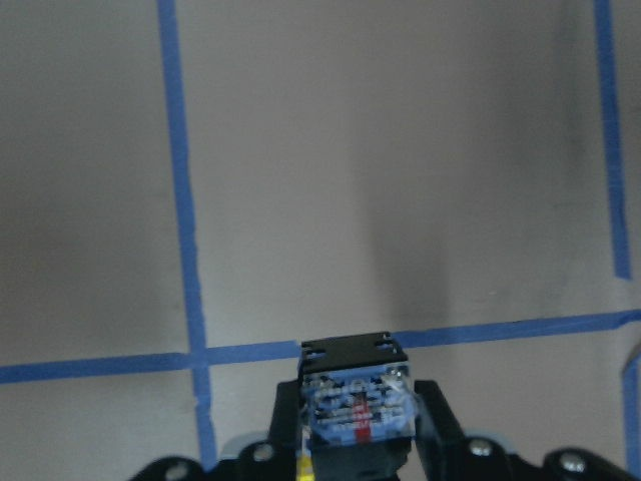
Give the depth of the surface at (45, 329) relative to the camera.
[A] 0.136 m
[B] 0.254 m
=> [B]
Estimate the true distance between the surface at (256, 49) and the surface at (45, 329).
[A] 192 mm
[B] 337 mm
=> [A]
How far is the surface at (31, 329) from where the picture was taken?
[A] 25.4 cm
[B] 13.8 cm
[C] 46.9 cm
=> [A]
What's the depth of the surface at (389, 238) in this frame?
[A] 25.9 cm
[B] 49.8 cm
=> [A]
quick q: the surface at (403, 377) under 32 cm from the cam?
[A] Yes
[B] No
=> [A]
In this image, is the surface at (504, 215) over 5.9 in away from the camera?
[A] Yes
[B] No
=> [A]
